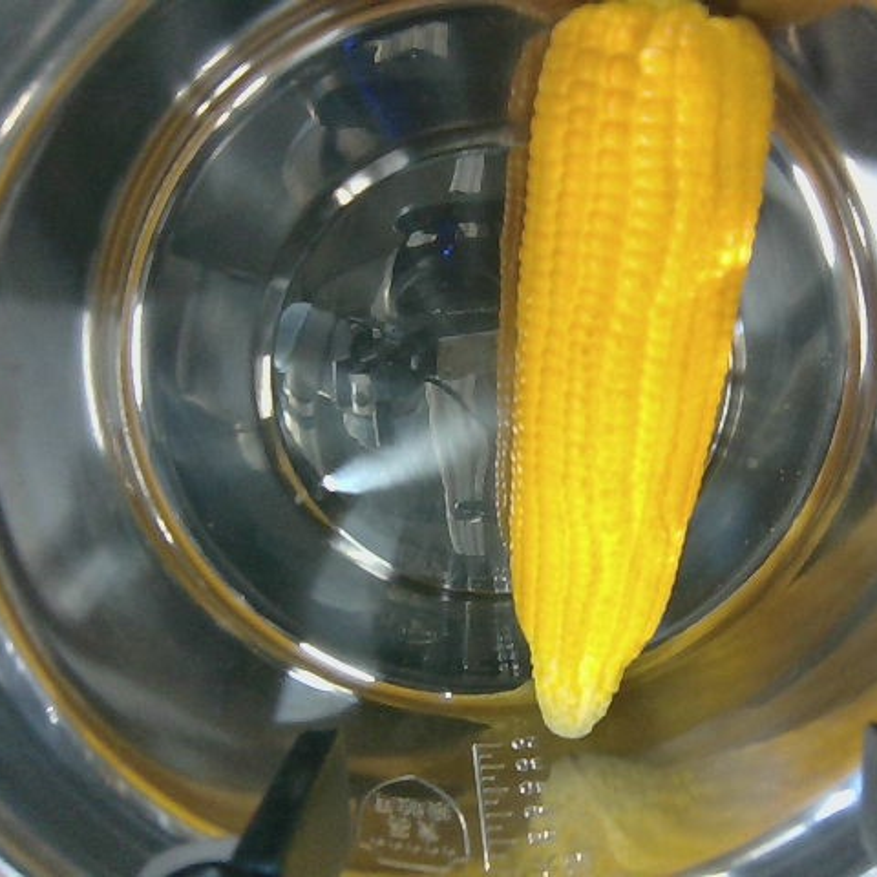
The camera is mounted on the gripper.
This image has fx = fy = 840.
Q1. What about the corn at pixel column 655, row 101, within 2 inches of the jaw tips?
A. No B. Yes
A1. A.

